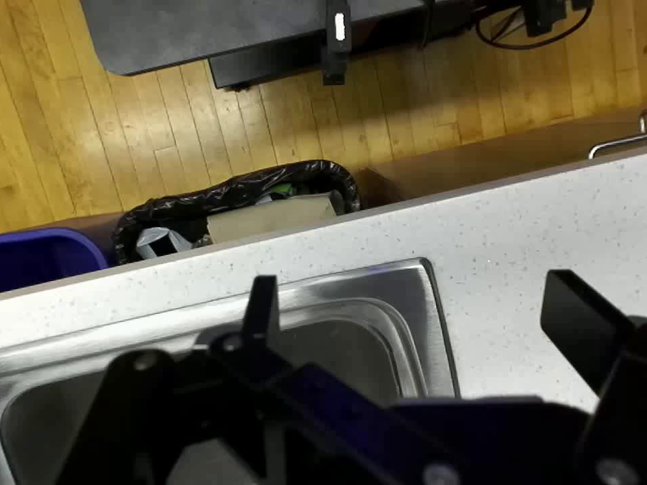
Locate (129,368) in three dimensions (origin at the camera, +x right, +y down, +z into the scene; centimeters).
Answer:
(-4.1, 2.7, 10.5)

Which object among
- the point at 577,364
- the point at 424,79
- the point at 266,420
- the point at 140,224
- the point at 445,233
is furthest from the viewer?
the point at 424,79

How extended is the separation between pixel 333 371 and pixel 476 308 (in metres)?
0.136

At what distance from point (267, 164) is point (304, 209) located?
50.2 centimetres

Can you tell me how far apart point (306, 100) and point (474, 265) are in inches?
35.62

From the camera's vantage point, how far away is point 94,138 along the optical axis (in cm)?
122.1

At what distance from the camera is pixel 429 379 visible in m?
0.436

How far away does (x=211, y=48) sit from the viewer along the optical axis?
415 mm

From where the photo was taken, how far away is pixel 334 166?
30.30 inches

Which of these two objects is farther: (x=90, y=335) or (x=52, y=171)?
(x=52, y=171)

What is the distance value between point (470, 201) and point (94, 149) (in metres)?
1.091

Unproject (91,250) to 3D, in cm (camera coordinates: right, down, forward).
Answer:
(-34.5, 1.3, 73.3)

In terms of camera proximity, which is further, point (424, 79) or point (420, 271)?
point (424, 79)

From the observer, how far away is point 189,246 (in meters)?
0.827

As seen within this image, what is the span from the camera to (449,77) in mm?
1233

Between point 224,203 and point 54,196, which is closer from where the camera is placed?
point 224,203

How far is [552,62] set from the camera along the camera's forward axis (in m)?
1.236

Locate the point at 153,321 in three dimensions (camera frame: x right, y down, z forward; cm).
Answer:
(-14.4, 6.7, 41.7)

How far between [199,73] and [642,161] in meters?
1.031

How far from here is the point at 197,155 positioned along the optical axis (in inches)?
48.87

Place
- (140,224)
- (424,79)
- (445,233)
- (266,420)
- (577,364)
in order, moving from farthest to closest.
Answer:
(424,79)
(140,224)
(445,233)
(577,364)
(266,420)

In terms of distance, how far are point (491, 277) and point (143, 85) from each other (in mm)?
1054

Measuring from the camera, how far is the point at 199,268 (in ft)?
1.346
